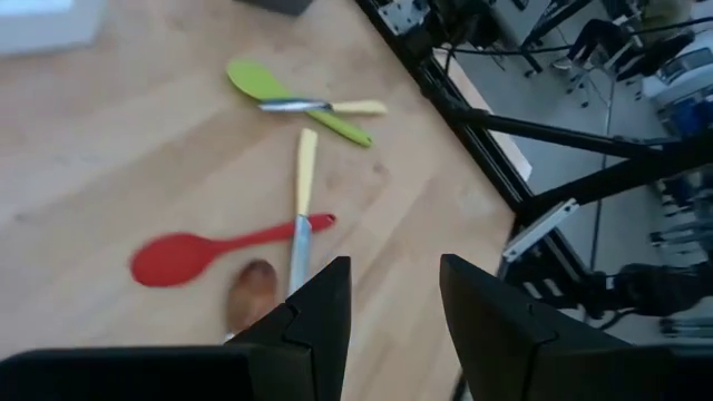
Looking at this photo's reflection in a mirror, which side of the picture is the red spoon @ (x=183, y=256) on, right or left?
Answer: right
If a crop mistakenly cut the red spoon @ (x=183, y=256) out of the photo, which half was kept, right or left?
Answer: right
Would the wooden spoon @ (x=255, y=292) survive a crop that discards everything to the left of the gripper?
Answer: no
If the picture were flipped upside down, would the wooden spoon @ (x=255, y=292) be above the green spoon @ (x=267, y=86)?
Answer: yes
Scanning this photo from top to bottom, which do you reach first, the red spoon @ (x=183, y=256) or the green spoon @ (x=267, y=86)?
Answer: the green spoon
